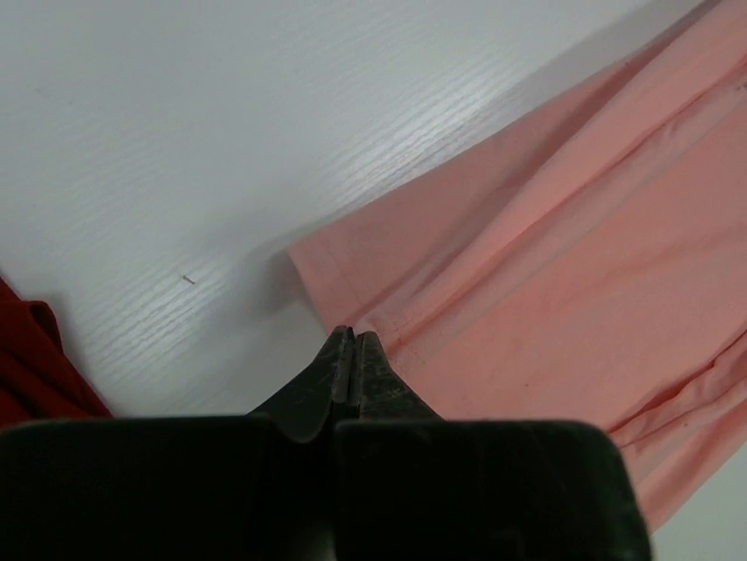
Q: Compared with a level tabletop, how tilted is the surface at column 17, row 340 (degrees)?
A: ~10°
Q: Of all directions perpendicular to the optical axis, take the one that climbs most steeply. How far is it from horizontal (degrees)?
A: ~15°
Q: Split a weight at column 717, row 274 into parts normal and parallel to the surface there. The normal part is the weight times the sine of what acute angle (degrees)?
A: ~89°
